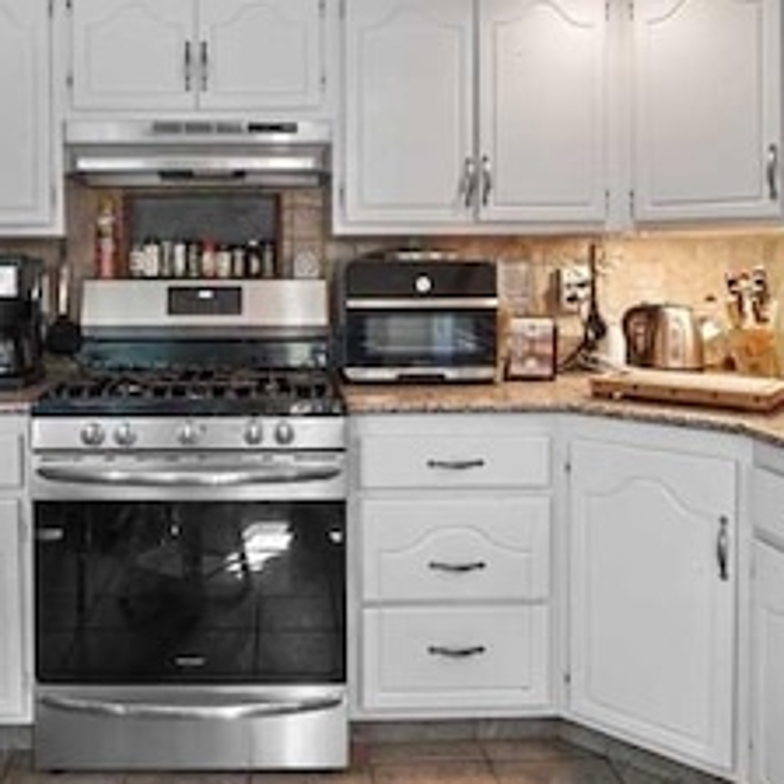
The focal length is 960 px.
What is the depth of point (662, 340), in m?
2.75
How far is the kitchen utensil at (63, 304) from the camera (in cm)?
290.6
